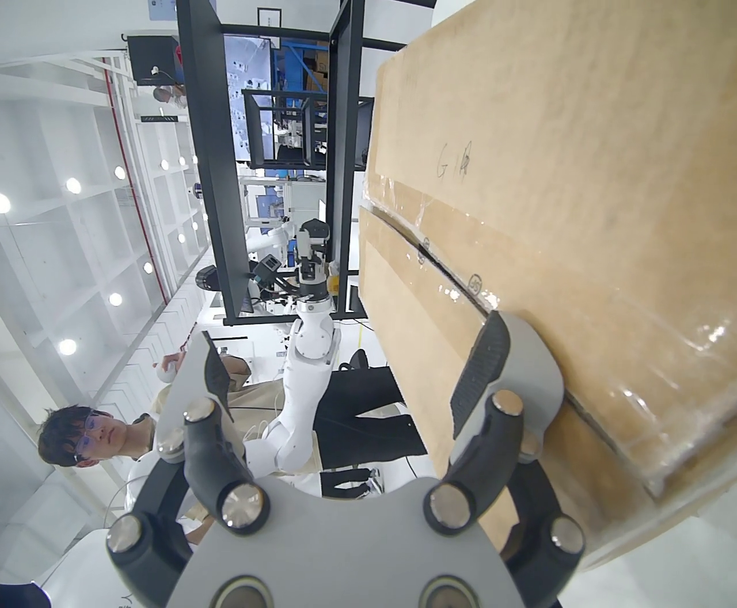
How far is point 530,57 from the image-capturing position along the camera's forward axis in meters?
0.10

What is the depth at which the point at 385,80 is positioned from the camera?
0.23 meters

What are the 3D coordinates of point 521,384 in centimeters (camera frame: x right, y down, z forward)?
(4.7, 2.5, 8.2)

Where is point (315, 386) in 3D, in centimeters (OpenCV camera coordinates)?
(-10.5, 18.8, 62.0)

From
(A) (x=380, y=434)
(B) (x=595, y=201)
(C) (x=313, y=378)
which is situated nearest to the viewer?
(B) (x=595, y=201)

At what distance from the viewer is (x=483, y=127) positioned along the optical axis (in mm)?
121

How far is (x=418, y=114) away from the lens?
170 millimetres

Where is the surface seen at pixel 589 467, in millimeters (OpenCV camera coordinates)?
(69, 50, 80)

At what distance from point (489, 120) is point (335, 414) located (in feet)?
3.07

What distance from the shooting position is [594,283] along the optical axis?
0.275ft

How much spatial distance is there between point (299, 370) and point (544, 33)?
1.993 ft

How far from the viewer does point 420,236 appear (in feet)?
0.59

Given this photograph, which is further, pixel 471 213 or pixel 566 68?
pixel 471 213

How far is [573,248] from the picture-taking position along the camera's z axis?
3.56 inches

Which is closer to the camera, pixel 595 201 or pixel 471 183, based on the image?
pixel 595 201

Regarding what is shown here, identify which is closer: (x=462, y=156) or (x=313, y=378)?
(x=462, y=156)

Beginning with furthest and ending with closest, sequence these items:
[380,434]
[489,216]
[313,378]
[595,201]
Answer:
[380,434], [313,378], [489,216], [595,201]

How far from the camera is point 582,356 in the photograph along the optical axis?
8.1 centimetres

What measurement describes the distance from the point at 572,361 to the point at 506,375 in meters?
0.02

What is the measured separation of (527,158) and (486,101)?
38 millimetres

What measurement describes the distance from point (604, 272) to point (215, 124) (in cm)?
82.2

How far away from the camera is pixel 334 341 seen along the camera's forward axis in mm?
634

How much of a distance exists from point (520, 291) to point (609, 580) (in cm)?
31.2
